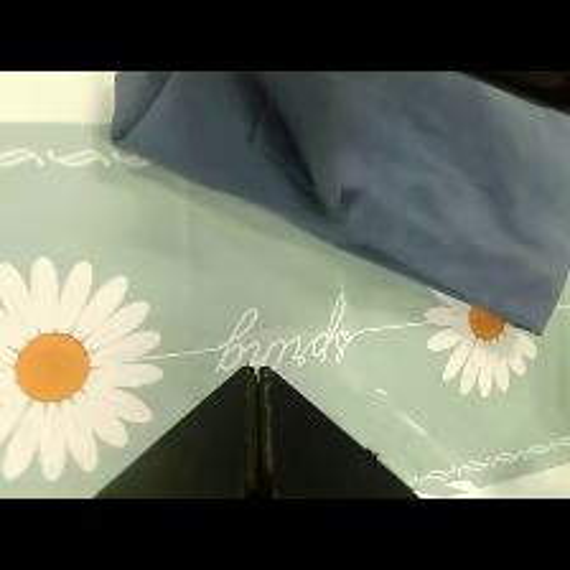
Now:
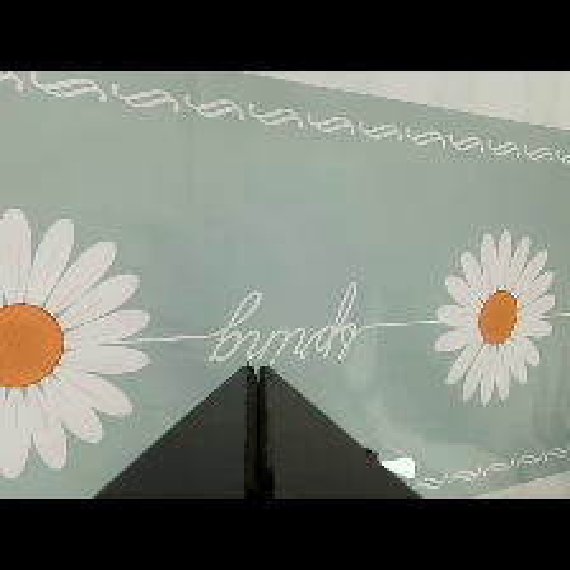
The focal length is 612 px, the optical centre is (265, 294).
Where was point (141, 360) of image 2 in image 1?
[156, 373]
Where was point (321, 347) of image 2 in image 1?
[318, 352]
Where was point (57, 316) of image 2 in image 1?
[82, 341]
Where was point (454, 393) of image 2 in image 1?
[451, 387]
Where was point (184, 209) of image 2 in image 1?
[182, 243]
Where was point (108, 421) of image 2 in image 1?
[131, 427]
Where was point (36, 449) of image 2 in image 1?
[71, 454]
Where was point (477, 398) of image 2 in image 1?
[476, 391]
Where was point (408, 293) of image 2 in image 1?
[395, 300]
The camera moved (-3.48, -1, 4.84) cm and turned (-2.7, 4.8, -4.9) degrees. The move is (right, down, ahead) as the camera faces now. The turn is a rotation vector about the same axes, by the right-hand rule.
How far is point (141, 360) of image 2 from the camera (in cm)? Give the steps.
Match in image 1: (156, 373)
Lens distortion: small
Without the rotation = (156, 373) rotated by (2.7, -4.8, 4.9) degrees = (98, 333)
Parallax in x = 98 - 141 = -43 px
Pixels from centre = 98 - 265 = -167 px
Depth = (focal length * move right - pixels from centre * move ahead) / parallax = (612 * (-3.48) - (-167) * 4.84) / (-43) = (-2129.76 - (-808.28)) / (-43) = -1321.48 / (-43) = 30.7 cm
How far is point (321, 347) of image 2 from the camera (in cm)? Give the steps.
Match in image 1: (318, 352)
Lens distortion: small
Without the rotation = (318, 352) rotated by (2.7, -4.8, 4.9) degrees = (263, 325)
Parallax in x = 263 - 321 = -58 px
Pixels from centre = 263 - 265 = -2 px
Depth = (focal length * move right - pixels from centre * move ahead) / parallax = (612 * (-3.48) - (-2) * 4.84) / (-58) = (-2129.76 - (-9.68)) / (-58) = -2120.08 / (-58) = 36.6 cm
